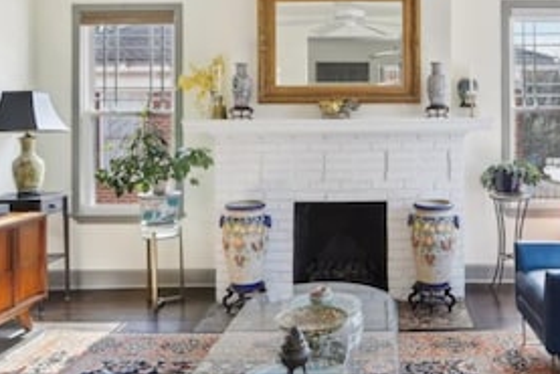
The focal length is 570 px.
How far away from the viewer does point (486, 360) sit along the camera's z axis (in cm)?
300

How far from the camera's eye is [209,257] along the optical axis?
15.4ft

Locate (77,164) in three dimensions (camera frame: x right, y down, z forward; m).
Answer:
(-1.52, -0.21, 4.82)

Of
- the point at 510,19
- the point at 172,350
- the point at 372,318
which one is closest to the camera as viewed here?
the point at 372,318

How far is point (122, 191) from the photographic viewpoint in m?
4.14

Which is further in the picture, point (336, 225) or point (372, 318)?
point (336, 225)

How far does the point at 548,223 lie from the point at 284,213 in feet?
6.71

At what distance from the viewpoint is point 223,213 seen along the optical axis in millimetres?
4106

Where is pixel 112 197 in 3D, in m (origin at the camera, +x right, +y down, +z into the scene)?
(-1.26, 0.05, 4.84)

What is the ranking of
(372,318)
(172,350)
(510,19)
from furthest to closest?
(510,19) → (172,350) → (372,318)

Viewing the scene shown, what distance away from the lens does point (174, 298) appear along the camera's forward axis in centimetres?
438

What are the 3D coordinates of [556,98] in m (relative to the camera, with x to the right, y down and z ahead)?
(2.21, -0.70, 4.16)

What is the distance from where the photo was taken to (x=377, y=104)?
407 cm

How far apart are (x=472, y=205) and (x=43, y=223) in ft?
9.77

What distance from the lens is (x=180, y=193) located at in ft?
14.7

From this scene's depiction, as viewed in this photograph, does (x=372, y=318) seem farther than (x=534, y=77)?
No

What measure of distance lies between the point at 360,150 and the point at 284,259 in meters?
0.95

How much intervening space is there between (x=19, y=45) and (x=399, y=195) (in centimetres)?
305

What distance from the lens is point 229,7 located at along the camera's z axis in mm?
4254

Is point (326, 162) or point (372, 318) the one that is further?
point (326, 162)

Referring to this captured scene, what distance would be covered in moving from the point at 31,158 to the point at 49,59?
948 mm

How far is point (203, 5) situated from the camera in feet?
14.8

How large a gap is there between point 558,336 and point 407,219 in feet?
5.25
